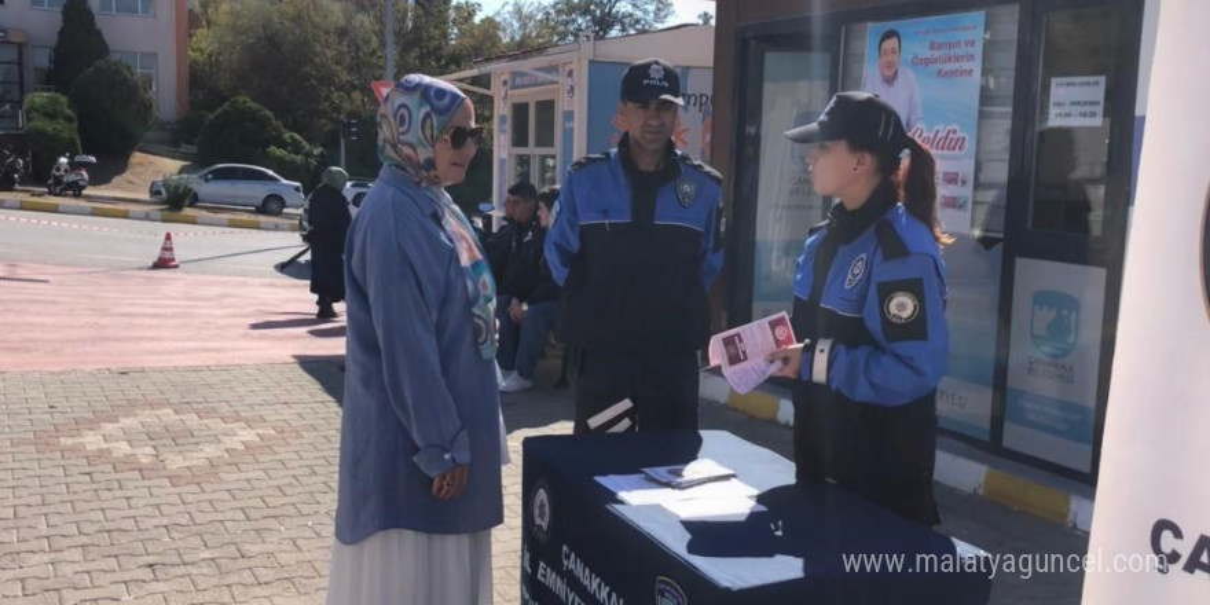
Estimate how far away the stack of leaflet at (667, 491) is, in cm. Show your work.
Opposite edges: (606, 488), (758, 489)
True size ≈ 35.4 cm
Apparent size = sqrt((758 - 606)^2 + (489 - 488)^2) = 152 px
Focal length ≈ 1080 px
Depth = focal length * true size / apparent size = 1080 * 35.4 / 152 = 251.5 cm
